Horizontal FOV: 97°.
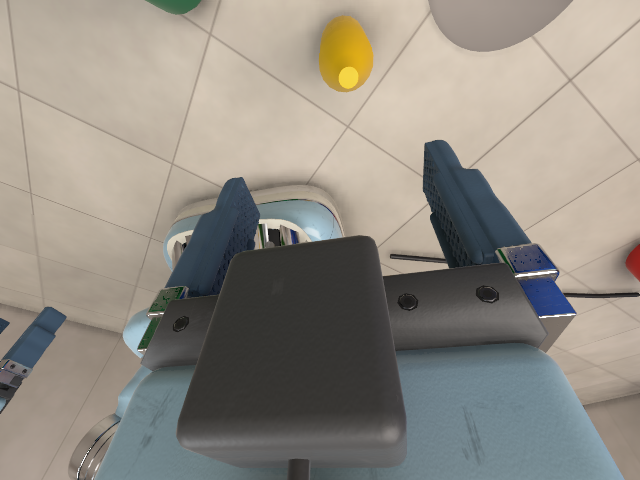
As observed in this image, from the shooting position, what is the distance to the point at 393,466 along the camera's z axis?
0.044m

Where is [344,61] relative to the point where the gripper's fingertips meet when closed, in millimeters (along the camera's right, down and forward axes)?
(22, -184, 184)

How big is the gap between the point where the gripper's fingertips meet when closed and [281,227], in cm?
43.5

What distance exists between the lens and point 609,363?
4.650 ft

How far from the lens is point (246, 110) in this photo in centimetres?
58.4

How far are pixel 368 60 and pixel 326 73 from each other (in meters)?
0.057

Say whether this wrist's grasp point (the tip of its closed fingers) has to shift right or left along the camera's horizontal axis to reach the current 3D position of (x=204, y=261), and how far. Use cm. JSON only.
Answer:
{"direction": "left", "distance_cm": 5.3}

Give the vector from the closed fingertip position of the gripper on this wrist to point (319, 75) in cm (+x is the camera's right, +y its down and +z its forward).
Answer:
(-0.8, -28.1, 38.0)

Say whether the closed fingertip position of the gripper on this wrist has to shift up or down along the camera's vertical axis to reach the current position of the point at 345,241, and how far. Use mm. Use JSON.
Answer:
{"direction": "down", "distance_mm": 32}

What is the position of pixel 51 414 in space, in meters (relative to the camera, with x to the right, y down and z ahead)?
(-0.992, 0.645, 1.039)

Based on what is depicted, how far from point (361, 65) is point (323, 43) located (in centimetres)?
7.6

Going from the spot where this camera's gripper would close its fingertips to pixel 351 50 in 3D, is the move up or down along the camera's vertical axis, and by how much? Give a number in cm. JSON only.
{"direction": "up", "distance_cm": 20.4}

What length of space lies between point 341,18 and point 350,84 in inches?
6.89

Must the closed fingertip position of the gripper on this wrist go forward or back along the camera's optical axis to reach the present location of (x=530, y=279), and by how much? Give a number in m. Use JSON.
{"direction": "back", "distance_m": 0.079}

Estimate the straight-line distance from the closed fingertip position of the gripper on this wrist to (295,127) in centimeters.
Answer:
50.2

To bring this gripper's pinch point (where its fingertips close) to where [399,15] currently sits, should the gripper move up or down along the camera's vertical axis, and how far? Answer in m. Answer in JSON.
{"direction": "up", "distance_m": 0.343}

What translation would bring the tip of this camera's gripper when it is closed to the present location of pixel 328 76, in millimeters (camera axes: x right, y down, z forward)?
(4, -189, 224)

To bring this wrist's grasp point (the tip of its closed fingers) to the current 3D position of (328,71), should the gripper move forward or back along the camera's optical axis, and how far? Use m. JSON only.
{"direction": "forward", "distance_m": 0.217}

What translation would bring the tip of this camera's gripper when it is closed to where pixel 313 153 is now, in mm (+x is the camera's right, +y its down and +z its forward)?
(-22, -168, 493)

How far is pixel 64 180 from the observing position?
0.716m
